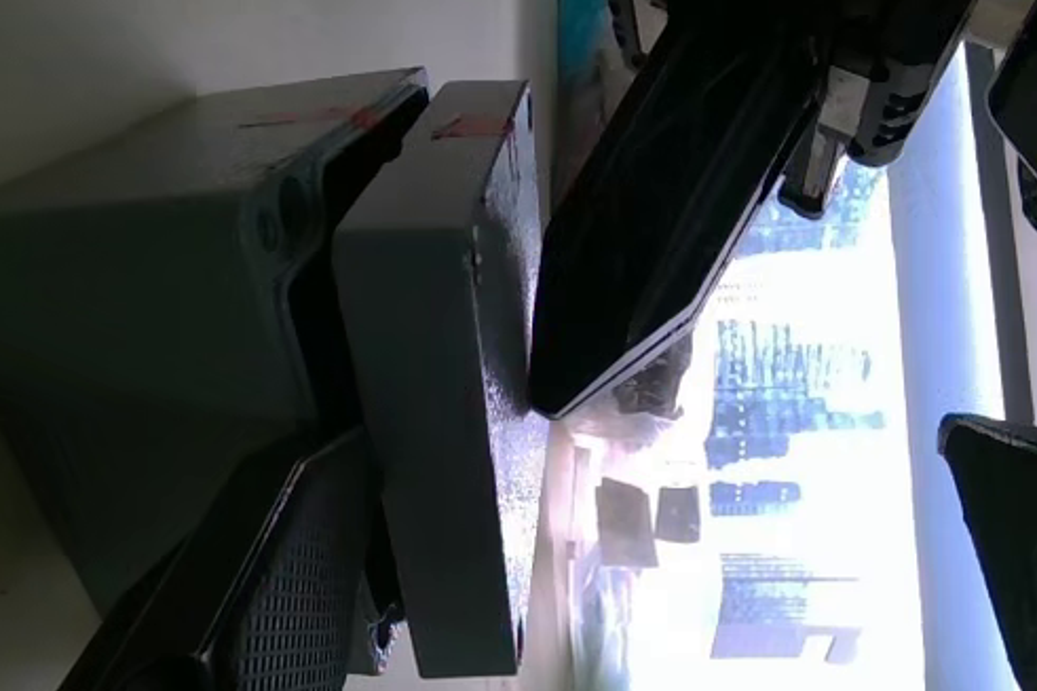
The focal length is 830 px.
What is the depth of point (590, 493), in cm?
53.8
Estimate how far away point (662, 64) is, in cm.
12.1
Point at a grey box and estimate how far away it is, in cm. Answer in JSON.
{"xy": [440, 239], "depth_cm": 8.4}
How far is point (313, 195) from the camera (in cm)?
9.3
